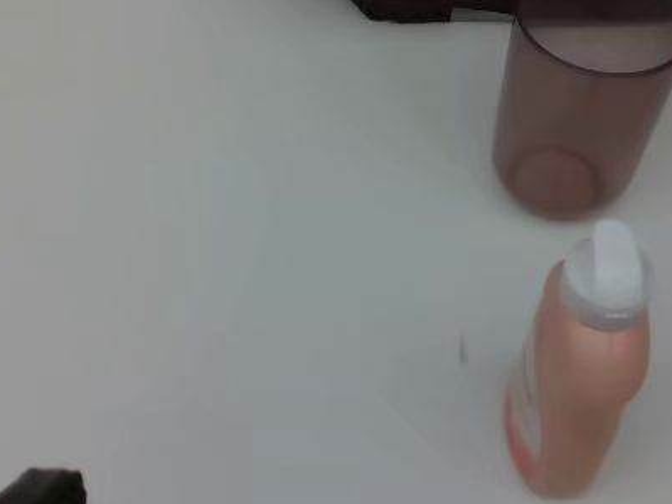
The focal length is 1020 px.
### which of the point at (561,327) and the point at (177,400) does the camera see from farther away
The more distant is the point at (177,400).

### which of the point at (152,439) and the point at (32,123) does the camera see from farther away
The more distant is the point at (32,123).

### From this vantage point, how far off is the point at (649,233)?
It's 46.0 cm away.

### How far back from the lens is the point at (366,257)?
Close to 45.1 cm.

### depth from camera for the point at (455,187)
The depth is 47.3 cm.

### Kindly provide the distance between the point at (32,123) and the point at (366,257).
My estimate is 17.3 cm.

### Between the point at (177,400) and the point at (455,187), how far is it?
16.1 cm or so.

